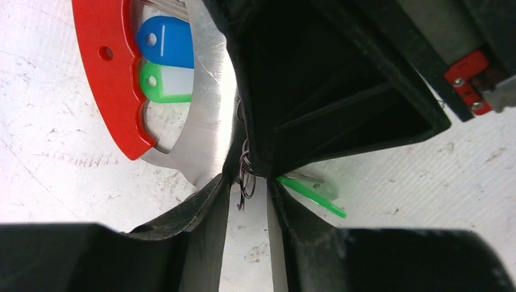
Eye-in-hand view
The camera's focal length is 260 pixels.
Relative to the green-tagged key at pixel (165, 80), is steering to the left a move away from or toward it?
toward

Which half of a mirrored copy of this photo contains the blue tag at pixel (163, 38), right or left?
right

